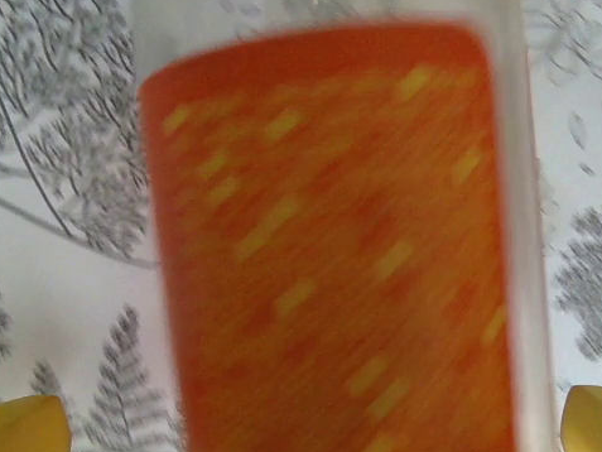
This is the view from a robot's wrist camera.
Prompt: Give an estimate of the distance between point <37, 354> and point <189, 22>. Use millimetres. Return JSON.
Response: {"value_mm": 76}

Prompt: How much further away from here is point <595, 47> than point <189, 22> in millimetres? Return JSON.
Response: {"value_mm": 28}

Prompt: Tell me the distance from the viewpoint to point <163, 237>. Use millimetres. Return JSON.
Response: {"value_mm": 99}

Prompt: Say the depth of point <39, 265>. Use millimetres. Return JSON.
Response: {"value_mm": 100}

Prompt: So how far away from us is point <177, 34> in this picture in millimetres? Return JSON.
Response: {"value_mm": 100}

